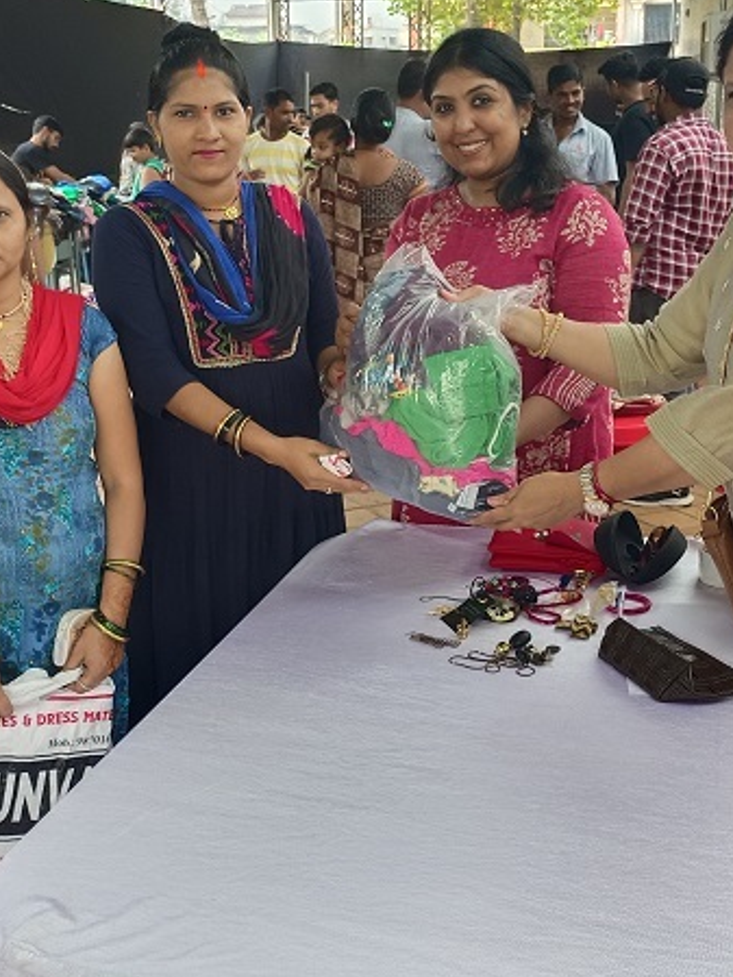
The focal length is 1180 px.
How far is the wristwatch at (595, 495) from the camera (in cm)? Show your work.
Edge pixels: (581, 469), (602, 519)
Real size ≈ 7.6 cm
Apparent size = √((602 - 581)² + (519 - 469)²) = 54 px
Distance = focal length · real size / apparent size = 1180 · 7.6 / 54 = 166.1 cm
